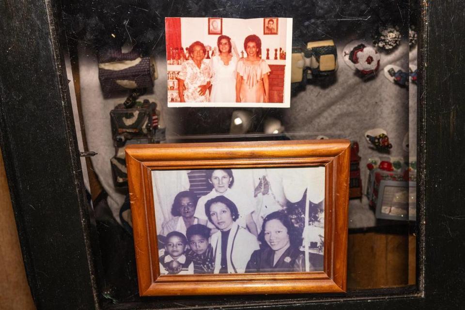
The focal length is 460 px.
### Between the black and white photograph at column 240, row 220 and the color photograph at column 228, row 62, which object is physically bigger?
black and white photograph

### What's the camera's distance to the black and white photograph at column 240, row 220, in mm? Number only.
481

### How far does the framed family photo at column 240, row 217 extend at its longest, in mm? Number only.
221

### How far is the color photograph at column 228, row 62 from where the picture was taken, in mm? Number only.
467

